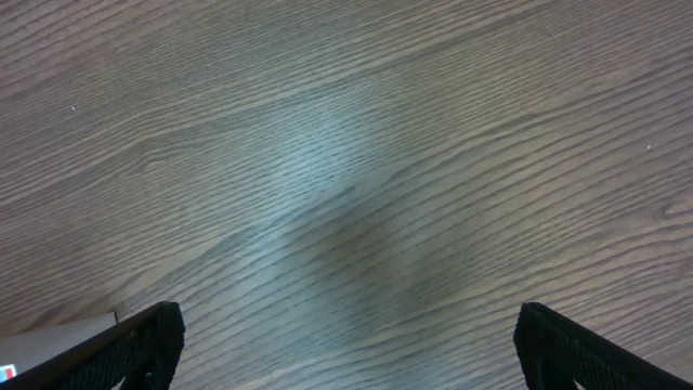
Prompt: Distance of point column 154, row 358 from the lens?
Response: approximately 8.3 centimeters

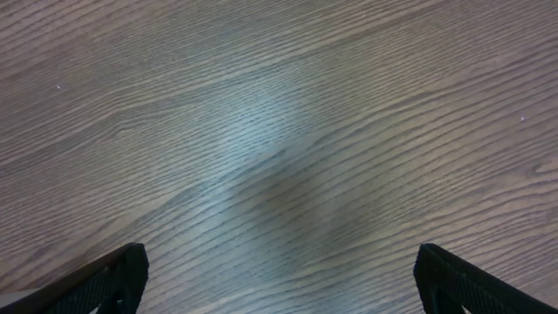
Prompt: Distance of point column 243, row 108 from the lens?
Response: approximately 29.5 centimeters

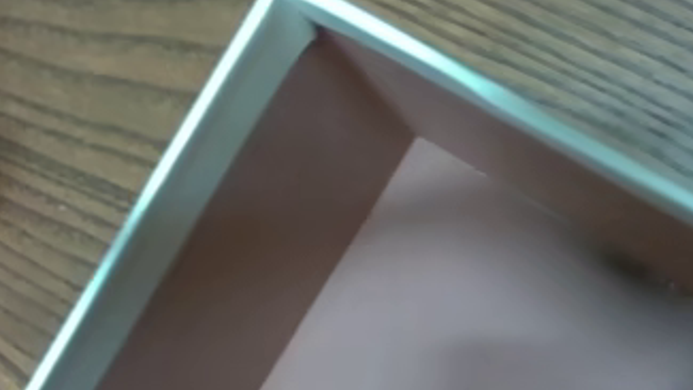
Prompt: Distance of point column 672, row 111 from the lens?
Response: approximately 15.7 centimeters

